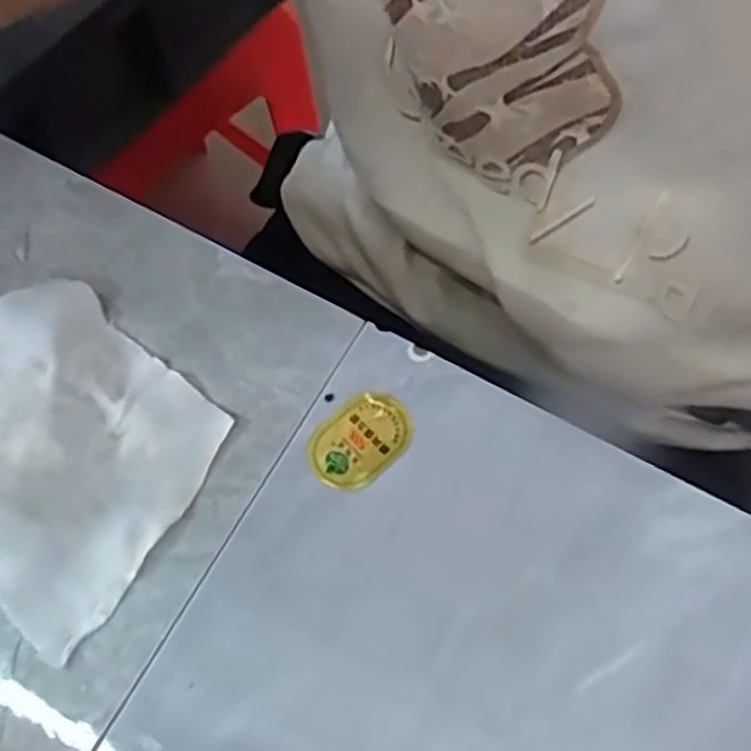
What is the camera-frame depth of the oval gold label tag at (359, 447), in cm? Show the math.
Edge pixels: (317, 477), (402, 404)
Real size across the line of sight ≈ 2.7 cm
Size in pixels = sqrt((402 - 317)^2 + (477 - 404)^2) = 112 px
Focal length ≈ 790 px
Distance = focal length * real size / size in pixels = 790 * 2.7 / 112 = 19.0 cm
